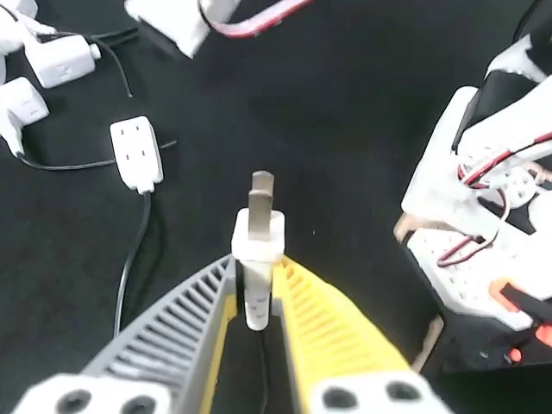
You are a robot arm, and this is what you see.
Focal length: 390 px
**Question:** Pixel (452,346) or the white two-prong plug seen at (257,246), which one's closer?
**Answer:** The white two-prong plug seen at (257,246).

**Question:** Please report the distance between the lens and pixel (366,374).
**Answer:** 7.6 centimetres.

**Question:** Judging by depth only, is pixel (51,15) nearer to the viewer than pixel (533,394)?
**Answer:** Nope.

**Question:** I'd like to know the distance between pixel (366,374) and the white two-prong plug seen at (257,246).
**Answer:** 4.9 centimetres.

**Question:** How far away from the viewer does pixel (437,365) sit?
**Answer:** 23.7 centimetres.

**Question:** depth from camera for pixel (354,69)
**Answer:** 35.0 centimetres.

